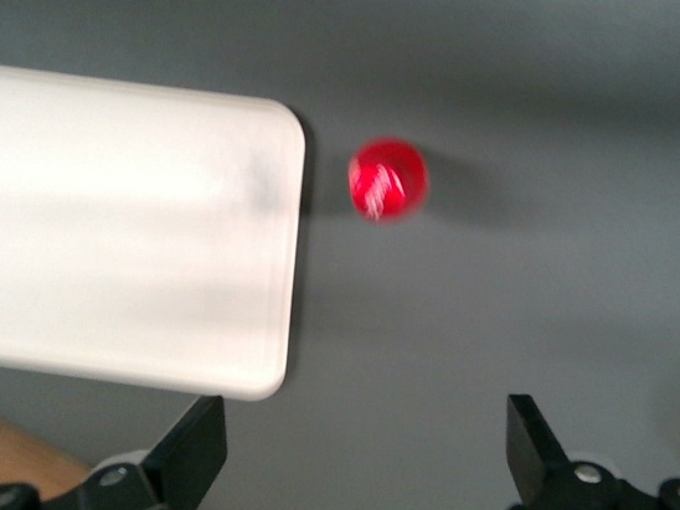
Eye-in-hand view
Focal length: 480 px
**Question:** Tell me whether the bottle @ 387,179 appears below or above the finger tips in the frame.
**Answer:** Above.

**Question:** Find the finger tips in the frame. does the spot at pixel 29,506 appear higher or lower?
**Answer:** Lower.

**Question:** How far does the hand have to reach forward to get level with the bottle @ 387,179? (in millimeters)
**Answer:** 159 millimeters.

